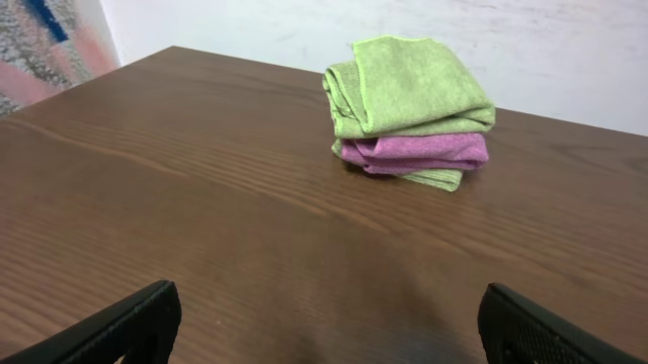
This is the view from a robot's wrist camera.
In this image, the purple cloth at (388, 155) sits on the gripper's right.
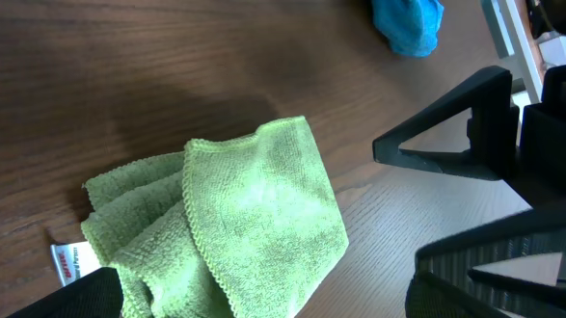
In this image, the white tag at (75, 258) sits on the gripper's left.
